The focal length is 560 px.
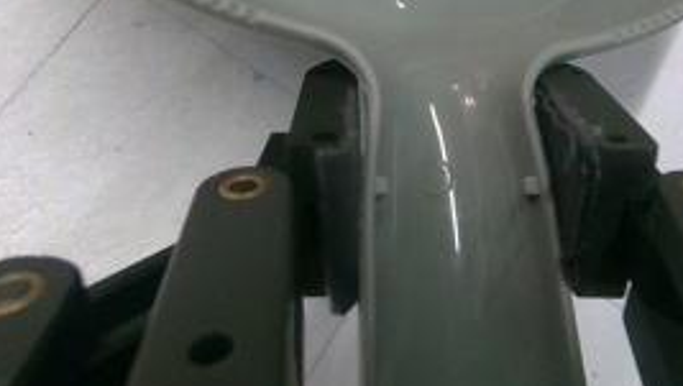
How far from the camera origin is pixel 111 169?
0.136 metres

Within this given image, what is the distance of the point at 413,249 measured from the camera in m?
0.088

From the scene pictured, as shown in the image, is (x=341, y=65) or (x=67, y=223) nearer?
(x=341, y=65)

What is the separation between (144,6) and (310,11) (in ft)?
0.150

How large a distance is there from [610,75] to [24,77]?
149 mm

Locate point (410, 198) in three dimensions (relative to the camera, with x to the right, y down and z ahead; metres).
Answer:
(0.012, 0.001, 0.091)

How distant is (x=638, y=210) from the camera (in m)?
0.075

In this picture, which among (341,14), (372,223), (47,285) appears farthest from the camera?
(341,14)

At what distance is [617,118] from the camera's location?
0.081 metres

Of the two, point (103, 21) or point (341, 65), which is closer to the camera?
point (341, 65)

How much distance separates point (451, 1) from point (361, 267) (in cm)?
7.6

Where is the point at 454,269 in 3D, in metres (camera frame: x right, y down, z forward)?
(0.018, 0.012, 0.086)

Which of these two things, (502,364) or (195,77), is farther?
(195,77)

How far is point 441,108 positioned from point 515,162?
1.7cm

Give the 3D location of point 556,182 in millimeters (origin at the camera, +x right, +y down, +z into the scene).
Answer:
(35, -2, 87)

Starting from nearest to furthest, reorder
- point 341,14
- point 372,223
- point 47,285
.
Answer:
point 47,285
point 372,223
point 341,14

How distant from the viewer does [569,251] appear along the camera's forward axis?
0.082 meters

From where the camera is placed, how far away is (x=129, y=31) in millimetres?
141

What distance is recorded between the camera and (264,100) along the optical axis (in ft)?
0.461

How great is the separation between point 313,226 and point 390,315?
1.8 cm

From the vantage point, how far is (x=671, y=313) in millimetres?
67

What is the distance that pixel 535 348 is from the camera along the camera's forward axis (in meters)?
0.079
